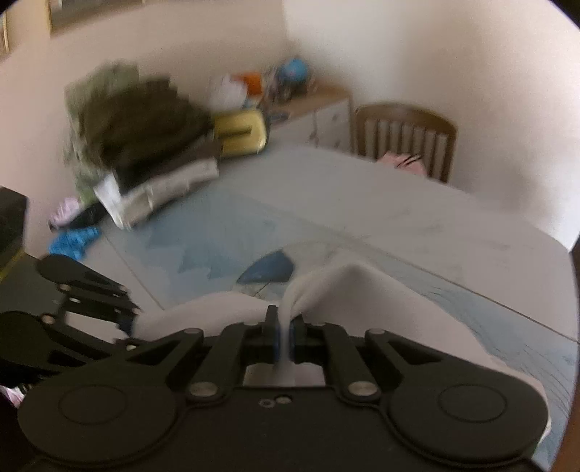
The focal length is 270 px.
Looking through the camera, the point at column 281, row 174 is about 65.5 cm away.
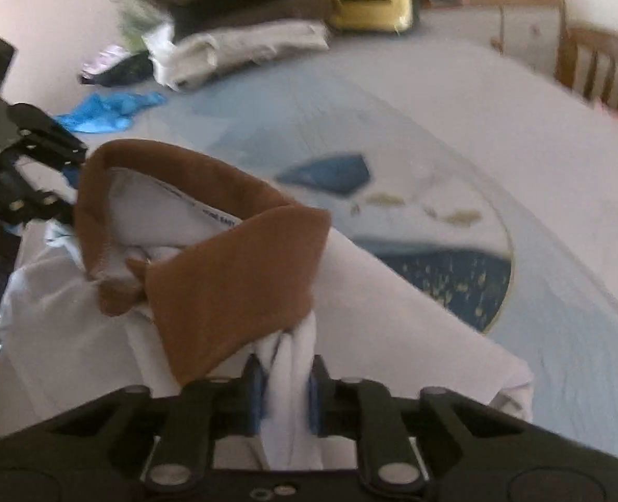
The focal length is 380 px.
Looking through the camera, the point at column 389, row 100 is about 48.5 cm away.
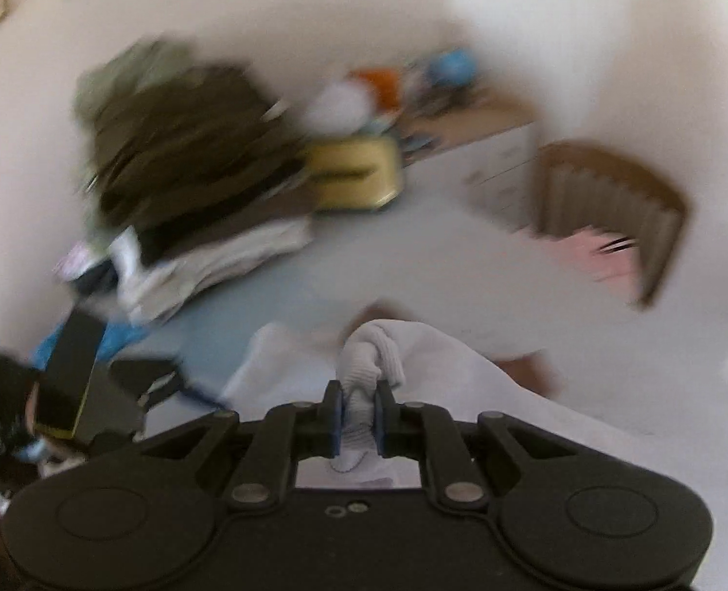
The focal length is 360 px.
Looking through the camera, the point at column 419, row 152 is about 79.0 cm away.
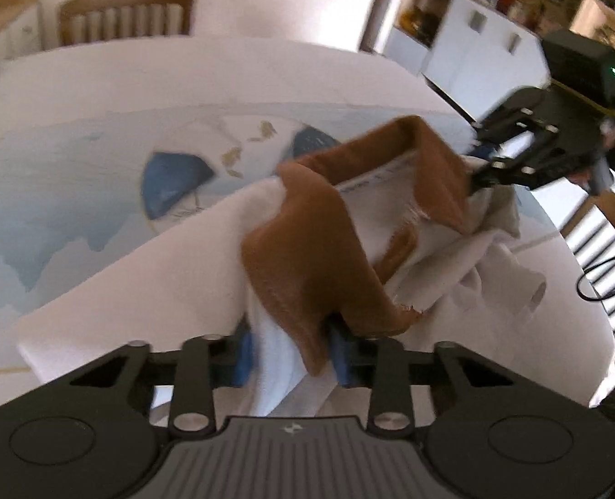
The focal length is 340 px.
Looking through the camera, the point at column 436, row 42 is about 219.8 cm away.
